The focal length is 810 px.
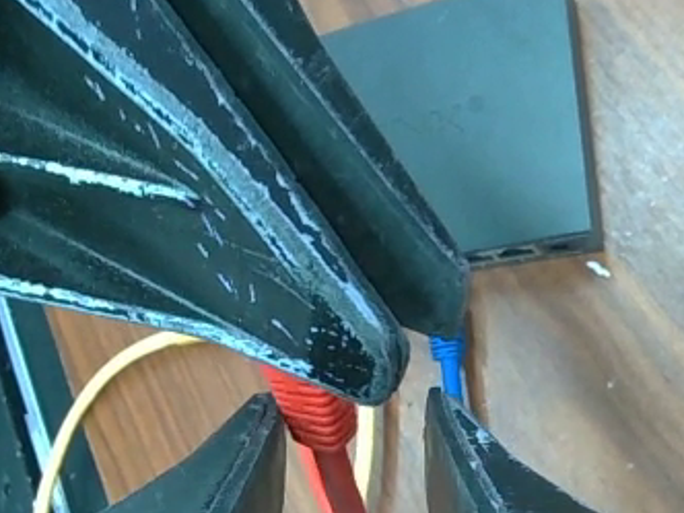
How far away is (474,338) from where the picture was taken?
0.293 m

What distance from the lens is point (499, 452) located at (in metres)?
0.110

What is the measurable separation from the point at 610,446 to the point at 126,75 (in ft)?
0.720

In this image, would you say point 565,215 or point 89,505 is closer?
point 565,215

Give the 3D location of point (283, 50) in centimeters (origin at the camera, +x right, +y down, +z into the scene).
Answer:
(-0.8, -2.7, 10.9)

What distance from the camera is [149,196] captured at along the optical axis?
0.352ft

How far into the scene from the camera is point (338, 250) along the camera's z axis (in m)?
0.105

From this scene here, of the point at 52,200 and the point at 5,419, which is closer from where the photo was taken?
the point at 52,200

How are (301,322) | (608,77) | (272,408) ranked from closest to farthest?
(301,322) → (272,408) → (608,77)

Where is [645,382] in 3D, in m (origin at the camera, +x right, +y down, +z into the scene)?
(0.100, 0.041, 0.262)

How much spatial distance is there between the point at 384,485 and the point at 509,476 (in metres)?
0.203

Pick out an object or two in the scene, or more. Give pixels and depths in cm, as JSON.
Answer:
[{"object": "plug", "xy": [314, 415], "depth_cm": 13.3}]

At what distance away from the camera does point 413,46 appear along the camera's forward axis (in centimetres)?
30.6

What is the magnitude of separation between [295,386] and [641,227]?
0.608 ft

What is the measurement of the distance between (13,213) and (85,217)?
0.050 ft

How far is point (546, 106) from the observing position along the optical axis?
0.275m

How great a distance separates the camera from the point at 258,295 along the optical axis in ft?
0.354

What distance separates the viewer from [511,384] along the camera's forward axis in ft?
0.927
